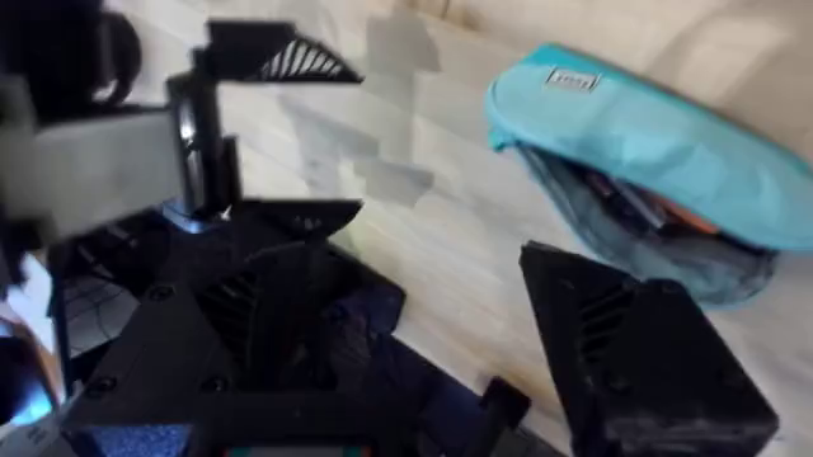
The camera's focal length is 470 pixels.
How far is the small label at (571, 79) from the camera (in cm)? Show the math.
Actual span ≈ 3.3 cm
Edges: (548, 76), (596, 84)
Apparent span = √((596 - 548)² + (84 - 76)²) = 49 px
Depth = focal length · actual span / apparent span = 470 · 3.3 / 49 = 31.7 cm
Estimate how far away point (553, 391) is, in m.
0.477
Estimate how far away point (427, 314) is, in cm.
53.2
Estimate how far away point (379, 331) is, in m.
0.566
